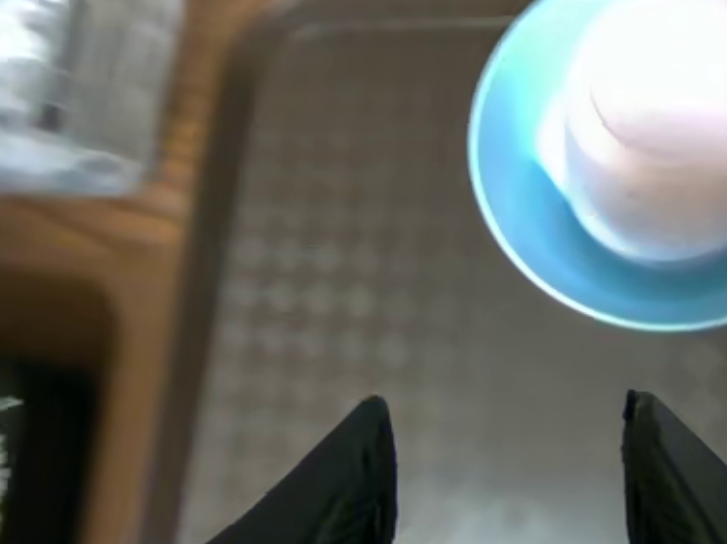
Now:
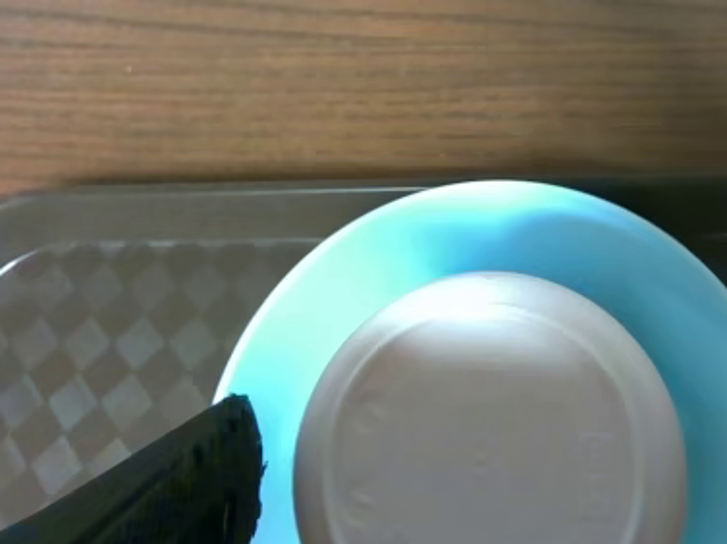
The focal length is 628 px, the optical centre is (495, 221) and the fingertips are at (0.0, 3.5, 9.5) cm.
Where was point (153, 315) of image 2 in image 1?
[394, 78]
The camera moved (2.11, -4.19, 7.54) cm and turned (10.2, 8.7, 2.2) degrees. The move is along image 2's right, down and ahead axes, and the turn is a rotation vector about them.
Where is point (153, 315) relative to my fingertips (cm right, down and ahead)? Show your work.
Same point in image 1: (394, 78)
Lens distortion: small
With the camera's turn undone = (394, 78) rotated by (-10.2, -8.7, -2.2) degrees = (293, 195)
Disparity in x = 293 - 153 = 140 px
Pixels from centre = 293 - 495 = -202 px
Depth = (focal length * move right - pixels from centre * move ahead) / disparity = (628 * 2.11 - (-202) * 7.54) / 140 = (1325.08 - (-1523.08)) / 140 = 2848.16 / 140 = 20.3 cm
Right of the camera = (x - centre x) * depth / focal length = (153 - 495) * 20.3 / 628 = -11.1 cm
Down from the camera = (y - centre y) * depth / focal length = (315 - 221) * 20.3 / 628 = 3.0 cm
From the fingertips = (right, down, depth) - fingertips = (-11.1, 3.0, 20.3) - (0.0, 3.5, 9.5) = (-11.1, -0.5, 10.8) cm
Between the fingers? no
